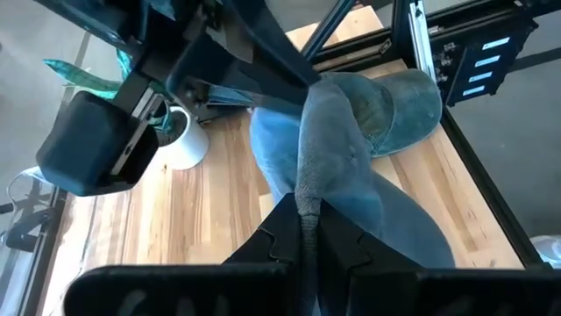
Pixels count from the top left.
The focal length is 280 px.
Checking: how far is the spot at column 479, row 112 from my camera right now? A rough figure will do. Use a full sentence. The distance from the camera to the spot at column 479, row 112 comes out to 1.34 metres.
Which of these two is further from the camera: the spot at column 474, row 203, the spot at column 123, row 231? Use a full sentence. In terms of distance to the camera, between the spot at column 474, row 203 and the spot at column 123, row 231 the larger belongs to the spot at column 123, row 231.
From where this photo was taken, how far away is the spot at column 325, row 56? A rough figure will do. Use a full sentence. From the viewpoint of this photo, the spot at column 325, row 56 is 0.61 metres away.
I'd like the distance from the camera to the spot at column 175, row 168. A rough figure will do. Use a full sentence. From the lens, the spot at column 175, row 168 is about 0.57 metres away.
